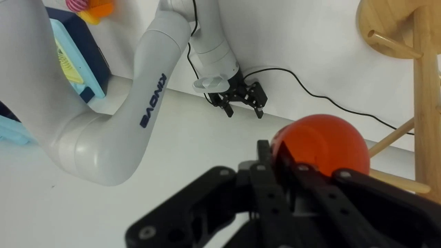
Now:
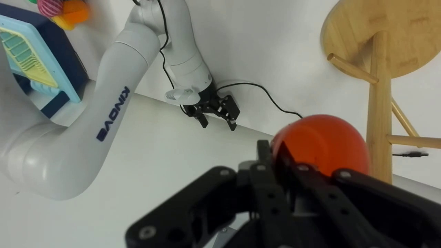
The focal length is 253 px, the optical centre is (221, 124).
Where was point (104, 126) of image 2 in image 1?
[146, 113]
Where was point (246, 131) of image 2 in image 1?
[272, 119]
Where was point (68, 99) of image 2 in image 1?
[93, 94]
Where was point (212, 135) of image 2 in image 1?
[238, 124]
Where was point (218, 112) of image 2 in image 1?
[245, 100]
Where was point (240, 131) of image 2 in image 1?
[267, 119]
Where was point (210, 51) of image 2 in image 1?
[237, 38]
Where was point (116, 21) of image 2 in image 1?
[140, 13]
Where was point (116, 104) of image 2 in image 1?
[155, 91]
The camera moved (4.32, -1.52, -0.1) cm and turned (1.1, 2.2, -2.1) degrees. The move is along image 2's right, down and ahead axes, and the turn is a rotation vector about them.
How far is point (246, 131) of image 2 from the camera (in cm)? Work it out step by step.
Same point in image 1: (272, 119)
Lens distortion: small
With the camera's turn undone = (272, 119) rotated by (-1.1, -2.2, 2.1) degrees = (262, 126)
Shift in x = 262 - 246 = 16 px
Pixels from centre = 262 - 221 = 41 px
Depth = (focal length * move right - pixels from centre * move ahead) / shift = (253 * 4.32 - 41 * (-0.1)) / 16 = (1092.96 - (-4.1)) / 16 = 1097.06 / 16 = 68.6 cm
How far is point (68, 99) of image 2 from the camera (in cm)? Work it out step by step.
Same point in image 1: (93, 94)
Lens distortion: small
With the camera's turn undone = (93, 94) rotated by (-1.1, -2.2, 2.1) degrees = (82, 93)
Shift in x = 82 - 68 = 14 px
Pixels from centre = 82 - 221 = -139 px
Depth = (focal length * move right - pixels from centre * move ahead) / shift = (253 * 4.32 - (-139) * (-0.1)) / 14 = (1092.96 - 13.9) / 14 = 1079.06 / 14 = 77.1 cm
